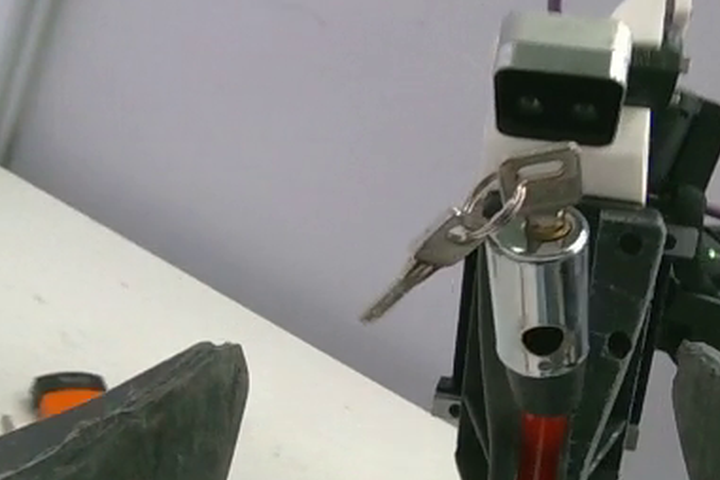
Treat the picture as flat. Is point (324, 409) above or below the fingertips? Below.
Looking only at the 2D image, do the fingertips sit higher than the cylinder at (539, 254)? No.
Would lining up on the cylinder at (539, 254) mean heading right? Yes.
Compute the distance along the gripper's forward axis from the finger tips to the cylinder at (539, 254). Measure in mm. 33 millimetres.
